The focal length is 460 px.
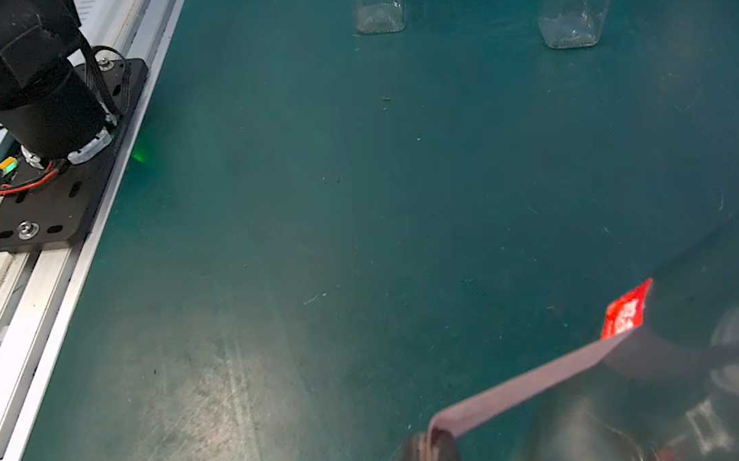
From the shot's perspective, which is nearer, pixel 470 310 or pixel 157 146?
pixel 470 310

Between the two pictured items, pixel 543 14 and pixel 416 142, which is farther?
pixel 543 14

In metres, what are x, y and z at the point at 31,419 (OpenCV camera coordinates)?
(-0.202, 0.106, 0.309)

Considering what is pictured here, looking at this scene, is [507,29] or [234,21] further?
[234,21]

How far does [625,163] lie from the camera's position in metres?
0.355

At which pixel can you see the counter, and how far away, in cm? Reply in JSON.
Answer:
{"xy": [258, 246], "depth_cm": 35.5}

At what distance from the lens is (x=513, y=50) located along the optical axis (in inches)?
17.64

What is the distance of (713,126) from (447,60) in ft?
0.810

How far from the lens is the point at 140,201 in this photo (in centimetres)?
39.4

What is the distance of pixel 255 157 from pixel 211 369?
0.562 ft

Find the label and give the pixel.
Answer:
(626, 314)

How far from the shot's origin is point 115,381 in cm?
31.4

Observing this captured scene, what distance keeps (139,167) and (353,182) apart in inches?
7.39

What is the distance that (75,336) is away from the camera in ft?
1.102

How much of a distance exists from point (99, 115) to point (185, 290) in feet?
0.580

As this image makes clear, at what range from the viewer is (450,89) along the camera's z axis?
42.6 centimetres

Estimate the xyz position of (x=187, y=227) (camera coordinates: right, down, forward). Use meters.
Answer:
(-0.139, -0.004, 0.374)

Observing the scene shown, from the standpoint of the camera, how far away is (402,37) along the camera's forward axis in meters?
0.476

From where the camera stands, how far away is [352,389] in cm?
28.8
